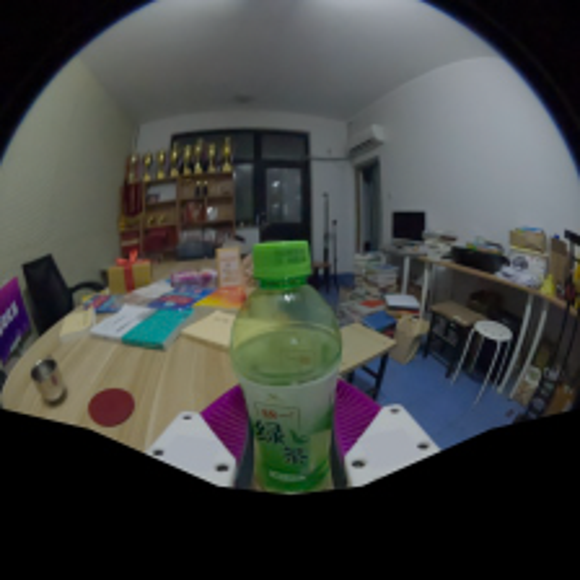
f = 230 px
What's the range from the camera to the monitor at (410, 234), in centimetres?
224.0 cm
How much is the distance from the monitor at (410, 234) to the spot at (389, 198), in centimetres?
67.3 cm
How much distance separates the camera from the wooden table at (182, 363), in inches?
13.2 in
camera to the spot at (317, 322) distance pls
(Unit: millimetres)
92 mm
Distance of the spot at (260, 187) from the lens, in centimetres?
317.7 cm
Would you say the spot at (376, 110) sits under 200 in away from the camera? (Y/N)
Y
